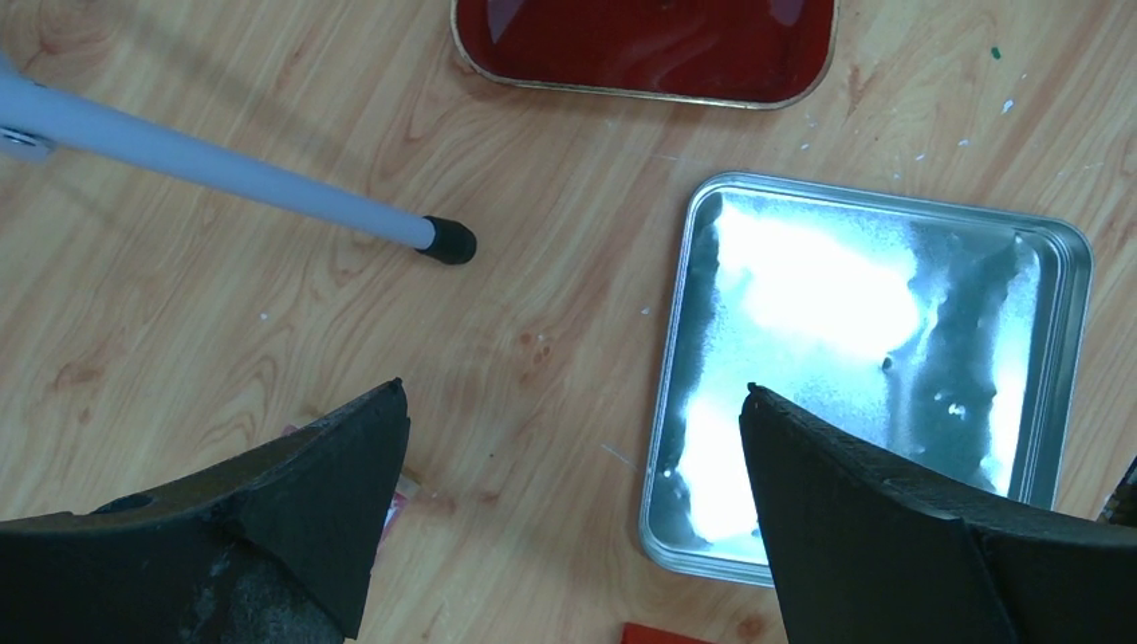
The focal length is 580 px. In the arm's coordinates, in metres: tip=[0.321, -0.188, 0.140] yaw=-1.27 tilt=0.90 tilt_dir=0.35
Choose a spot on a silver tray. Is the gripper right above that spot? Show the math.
Silver tray: at (886, 305)
Where the gripper would land: (591, 366)
Gap right in the image: about 0.138 m
Gap up in the image: about 0.030 m
Image right, in the arm's axes = (cos(yaw), sin(yaw)) = (cos(-1.27), sin(-1.27)) = (0.296, -0.955)
Image up, in the arm's axes = (-sin(yaw), cos(yaw)) = (0.955, 0.296)
Move = gap right * image right + gap up * image up = 0.138 * (0.296, -0.955) + 0.030 * (0.955, 0.296) = (0.069, -0.123) m
New position = tip + move = (0.321, -0.188) + (0.069, -0.123) = (0.390, -0.311) m
Length of the move = sqrt(0.069^2 + (-0.123)^2) = 0.141 m
Lined up (within 0.02 m)? 0.141 >= 0.02, so no
